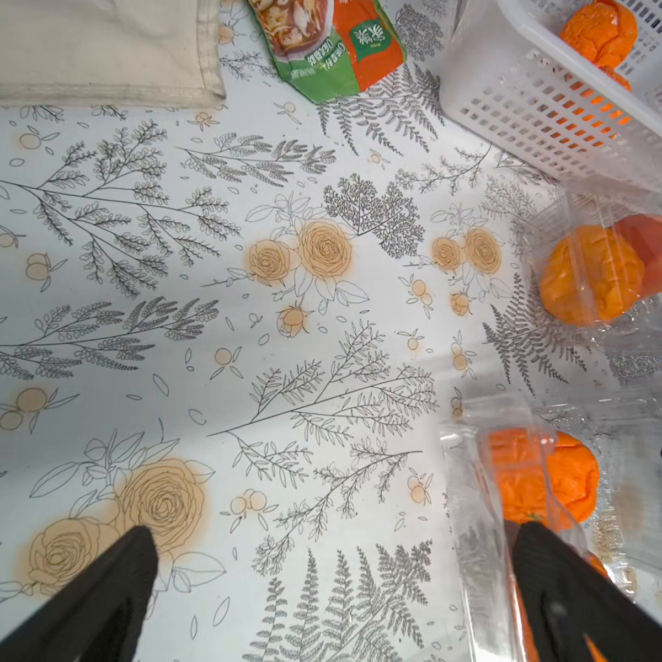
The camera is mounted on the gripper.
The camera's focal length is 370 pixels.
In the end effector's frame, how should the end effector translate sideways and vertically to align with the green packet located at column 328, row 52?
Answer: 2 mm left / 137 mm up
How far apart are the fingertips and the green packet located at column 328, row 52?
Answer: Approx. 314 mm
